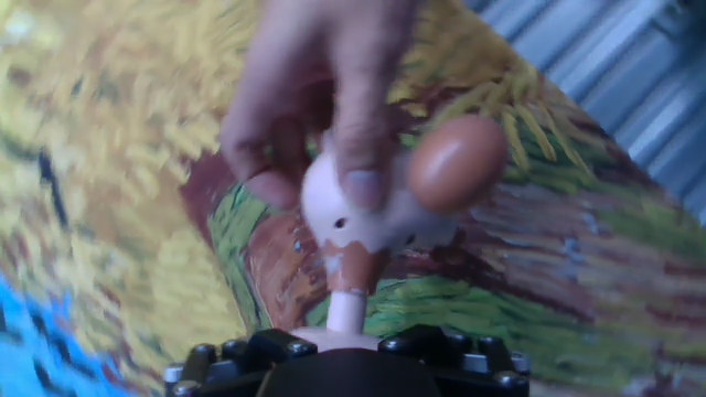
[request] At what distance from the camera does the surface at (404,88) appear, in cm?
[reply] The surface at (404,88) appears at a camera distance of 43.2 centimetres.
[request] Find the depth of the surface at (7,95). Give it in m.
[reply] The distance between the lens and the surface at (7,95) is 0.438 metres.
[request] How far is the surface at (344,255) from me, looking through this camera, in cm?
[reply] Seen from the camera, the surface at (344,255) lies at a depth of 23.4 centimetres.
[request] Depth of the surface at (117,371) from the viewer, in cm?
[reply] The depth of the surface at (117,371) is 41.4 centimetres.
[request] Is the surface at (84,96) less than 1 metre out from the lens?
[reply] yes
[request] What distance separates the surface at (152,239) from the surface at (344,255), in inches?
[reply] As the crow flies, the surface at (152,239) to the surface at (344,255) is 10.0 inches.
